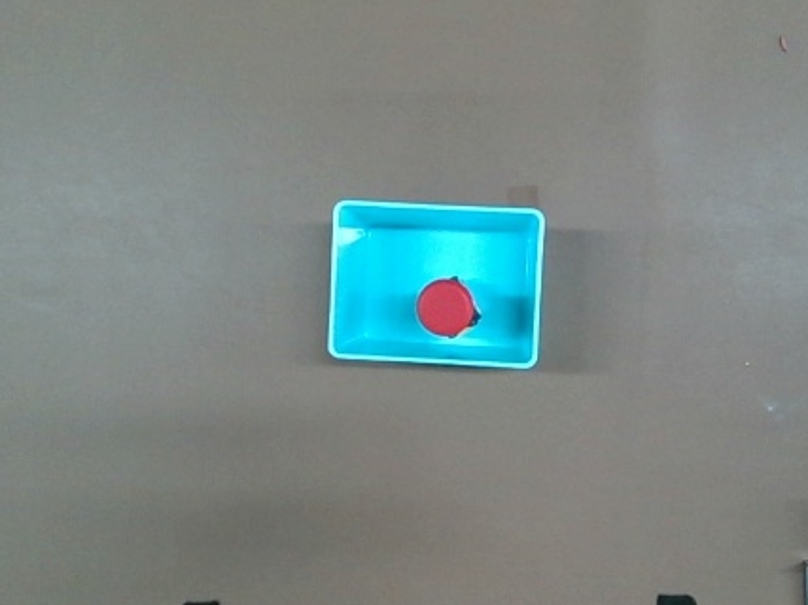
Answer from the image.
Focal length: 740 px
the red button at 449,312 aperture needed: 0.04 m
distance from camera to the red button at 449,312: 0.50 m
